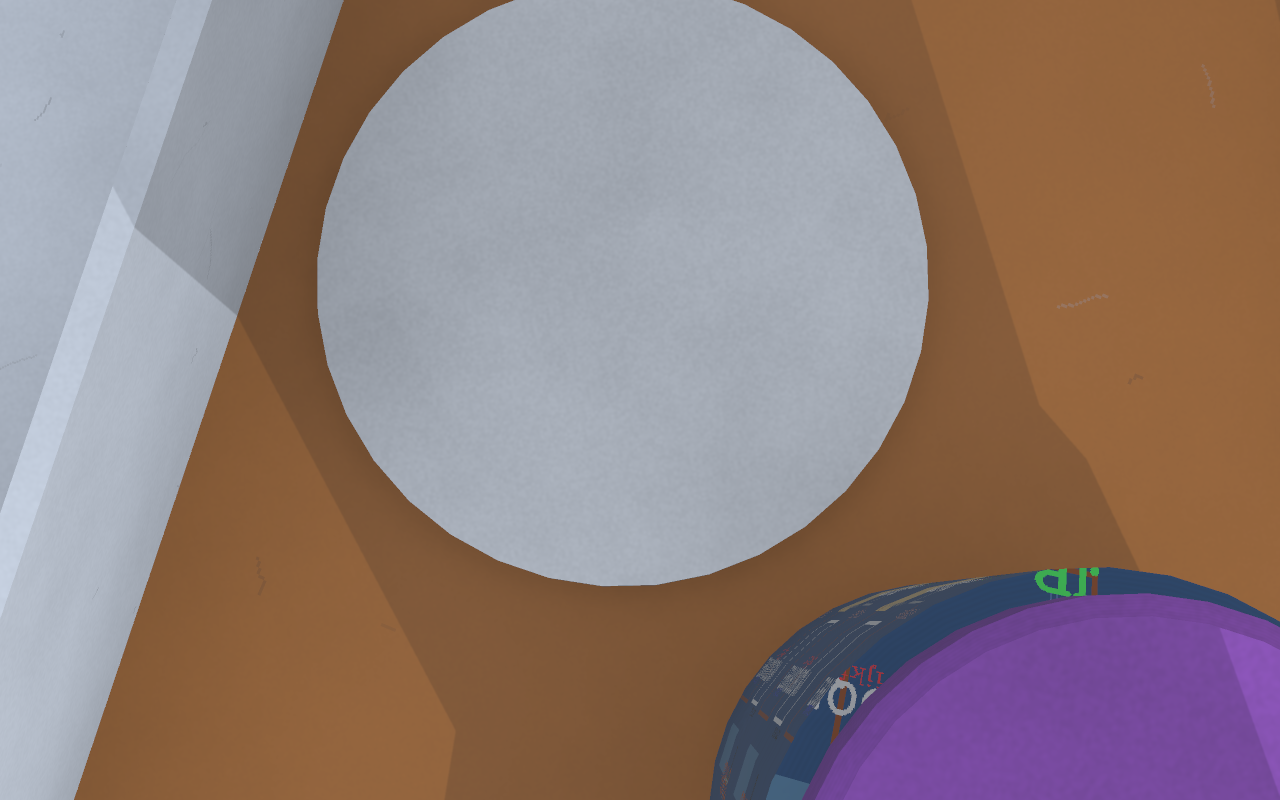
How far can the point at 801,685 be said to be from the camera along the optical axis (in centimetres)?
26.0

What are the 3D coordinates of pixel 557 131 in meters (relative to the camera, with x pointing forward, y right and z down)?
(0.360, -0.012, -0.041)

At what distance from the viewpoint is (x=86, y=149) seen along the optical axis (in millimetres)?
361

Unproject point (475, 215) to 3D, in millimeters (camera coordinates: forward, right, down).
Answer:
(359, -25, -28)

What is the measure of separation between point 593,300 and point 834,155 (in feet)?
0.14

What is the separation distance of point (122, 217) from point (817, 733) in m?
0.11

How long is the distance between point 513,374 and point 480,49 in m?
0.05

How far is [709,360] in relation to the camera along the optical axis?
14.04 inches

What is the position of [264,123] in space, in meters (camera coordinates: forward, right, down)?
(0.339, -0.054, -0.039)

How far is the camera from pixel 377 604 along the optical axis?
358mm

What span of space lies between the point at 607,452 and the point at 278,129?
2.68 inches

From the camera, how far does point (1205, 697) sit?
20.7 centimetres

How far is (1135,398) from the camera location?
1.181 ft

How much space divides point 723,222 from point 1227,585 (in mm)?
93

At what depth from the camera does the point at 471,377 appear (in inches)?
14.04

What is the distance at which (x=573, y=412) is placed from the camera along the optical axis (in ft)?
1.17

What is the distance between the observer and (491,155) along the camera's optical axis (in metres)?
0.36

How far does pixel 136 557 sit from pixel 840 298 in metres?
0.11
